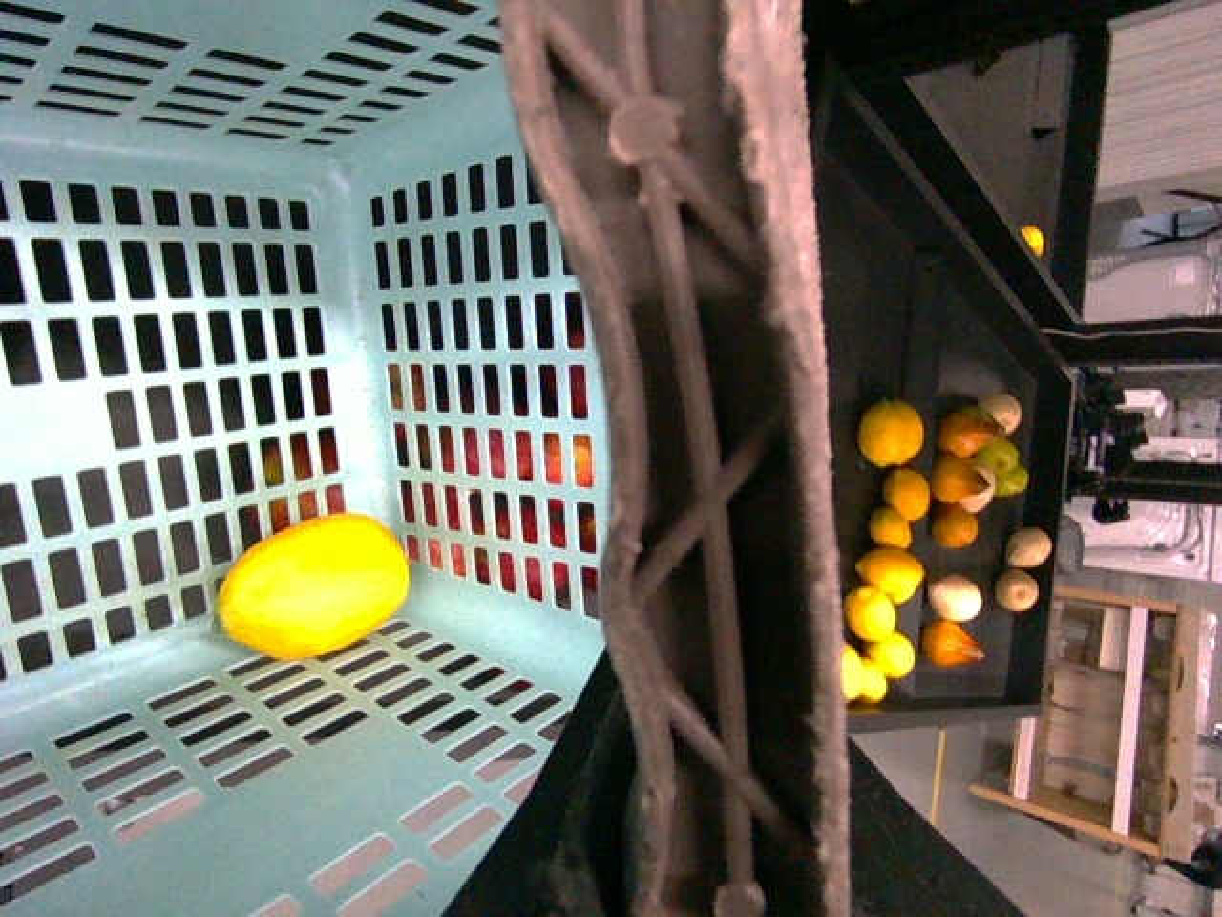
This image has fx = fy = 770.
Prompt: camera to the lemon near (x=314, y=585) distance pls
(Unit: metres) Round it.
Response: From the lens, the lemon near (x=314, y=585) is about 0.31 m away.

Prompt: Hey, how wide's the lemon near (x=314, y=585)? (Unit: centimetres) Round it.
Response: A gripper closing on the lemon near (x=314, y=585) needs an opening of about 6 cm.

